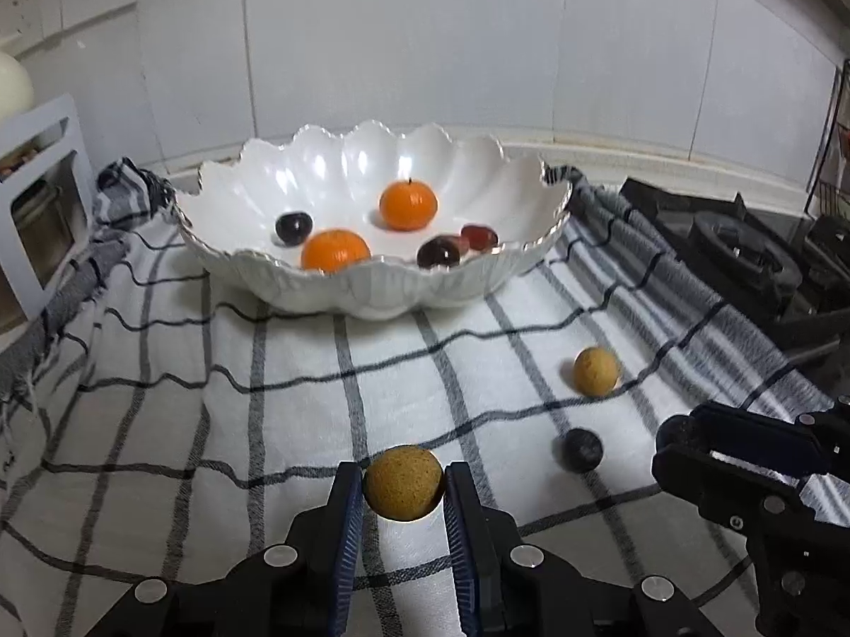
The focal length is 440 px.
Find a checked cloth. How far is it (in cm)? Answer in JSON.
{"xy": [158, 427], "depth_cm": 20.9}
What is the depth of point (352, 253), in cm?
26.5
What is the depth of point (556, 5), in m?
0.33
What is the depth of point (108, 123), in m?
0.33
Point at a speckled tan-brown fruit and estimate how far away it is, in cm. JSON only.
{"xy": [405, 478], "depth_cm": 11.4}
